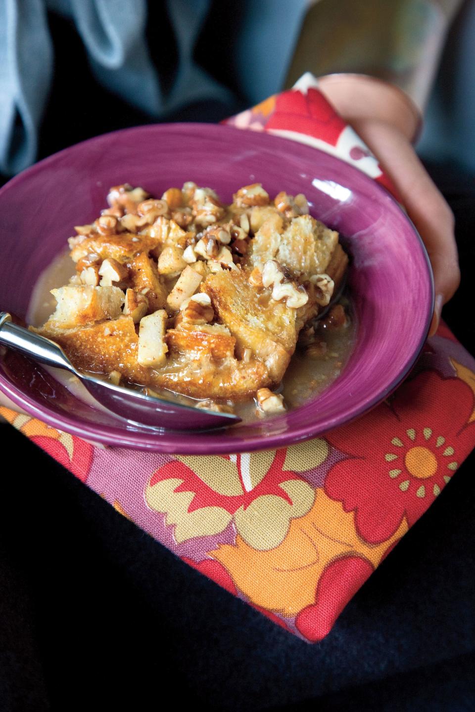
> Okay, the bread pudding versus the point at (123, 165): which one's closer to the camera?
the bread pudding
> Estimate the distance between the camera and the point at (203, 349).
34.7 centimeters
> Need depth of the point at (123, 573) from the camera.
38.5 centimeters
> Depth reading at the point at (284, 472)?
35.5 centimeters
> Judging from the image, how far is the point at (123, 165) from the bread pudding at (199, 292)?
10.3 centimeters
